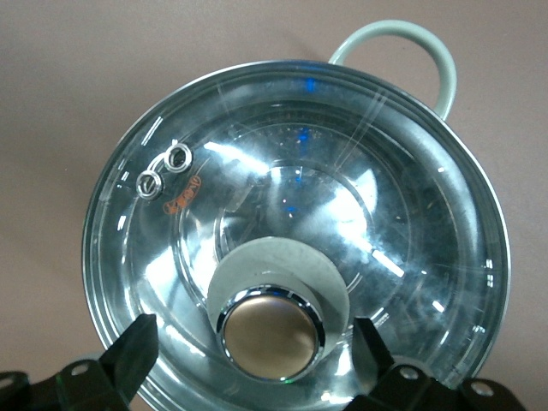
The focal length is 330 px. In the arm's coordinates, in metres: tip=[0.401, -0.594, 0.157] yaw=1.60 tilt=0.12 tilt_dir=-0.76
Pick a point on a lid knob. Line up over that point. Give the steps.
Lid knob: pixel (270, 332)
Where the gripper would land: (255, 334)
Gap right in the image ~ 0.011 m
Gap up in the image ~ 0.020 m
Image right, in the arm's axes = (cos(yaw), sin(yaw)) = (cos(1.60), sin(1.60)) = (-0.029, 1.000)
Image up, in the arm's axes = (-sin(yaw), cos(yaw)) = (-1.000, -0.029)
Move = gap right * image right + gap up * image up = 0.011 * (-0.029, 1.000) + 0.020 * (-1.000, -0.029) = (-0.020, 0.010) m
New position = tip + move = (0.401, -0.594) + (-0.020, 0.010) = (0.381, -0.584) m
Length of the move = sqrt((-0.020)**2 + 0.010**2) = 0.022 m
Lined up already (within 0.02 m)? 0.022 >= 0.02, so no
